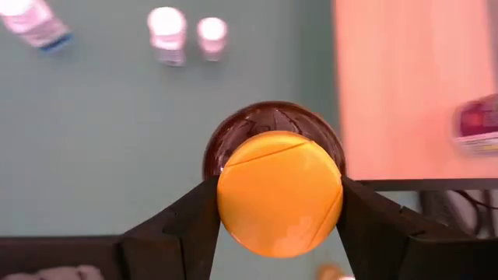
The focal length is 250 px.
### If the white vial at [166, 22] drifted to the right in the image, would it gain clearance from the yellow cap at [281, 186]?
Options: no | yes
no

### Should the photographer's focus distance for the yellow cap at [281, 186] be set nearer or farther compared with that for the white vial?
Options: nearer | farther
nearer

### Tapping the white vial on its right edge sends it which way, toward the centre or away from the centre of the image?
Options: away from the centre | toward the centre
away from the centre

### If the yellow cap at [281, 186] were moved to exactly where the white vial is, would it look bigger in the photo?
Options: no | yes
no

